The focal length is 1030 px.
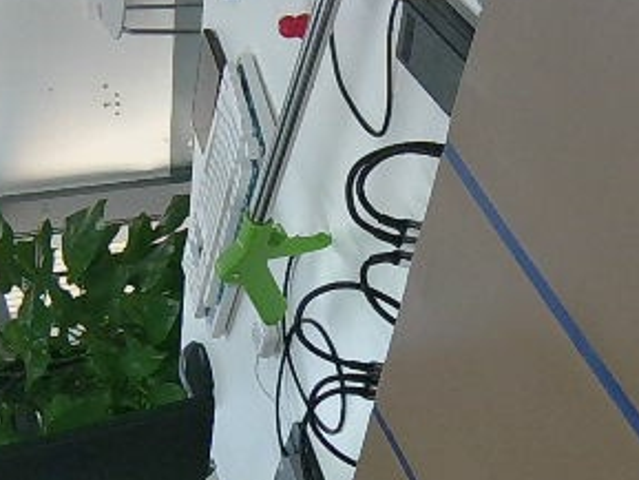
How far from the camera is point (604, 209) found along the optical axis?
1.531 ft

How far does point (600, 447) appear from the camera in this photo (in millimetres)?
492

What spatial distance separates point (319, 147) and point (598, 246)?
1.756 feet

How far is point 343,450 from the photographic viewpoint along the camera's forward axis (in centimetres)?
99.8

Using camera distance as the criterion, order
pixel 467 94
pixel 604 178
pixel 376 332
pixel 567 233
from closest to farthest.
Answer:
pixel 604 178 < pixel 567 233 < pixel 467 94 < pixel 376 332

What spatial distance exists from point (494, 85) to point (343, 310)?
1.566 feet

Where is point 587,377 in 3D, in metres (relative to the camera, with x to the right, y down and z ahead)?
(0.132, 0.067, 0.497)

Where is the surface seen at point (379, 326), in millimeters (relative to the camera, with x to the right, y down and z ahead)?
(53, 77, 911)

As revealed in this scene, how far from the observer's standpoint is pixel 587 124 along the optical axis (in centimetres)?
47.1

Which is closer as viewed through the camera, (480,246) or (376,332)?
(480,246)

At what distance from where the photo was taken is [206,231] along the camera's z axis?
1325mm

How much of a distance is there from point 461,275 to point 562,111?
0.146 m

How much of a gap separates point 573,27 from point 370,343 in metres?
0.511

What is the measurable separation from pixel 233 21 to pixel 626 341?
2.639ft

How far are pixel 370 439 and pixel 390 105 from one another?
0.265 metres

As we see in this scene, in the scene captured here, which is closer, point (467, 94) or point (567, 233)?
point (567, 233)

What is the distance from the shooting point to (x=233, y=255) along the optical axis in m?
0.946

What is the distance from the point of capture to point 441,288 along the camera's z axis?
0.631m

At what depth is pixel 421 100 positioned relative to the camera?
78.2 centimetres

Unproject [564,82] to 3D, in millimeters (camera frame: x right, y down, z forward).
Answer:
(114, -73, 482)

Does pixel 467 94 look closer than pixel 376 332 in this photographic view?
Yes

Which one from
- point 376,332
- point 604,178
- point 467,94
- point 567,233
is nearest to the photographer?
point 604,178

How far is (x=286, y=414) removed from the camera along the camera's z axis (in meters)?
1.202
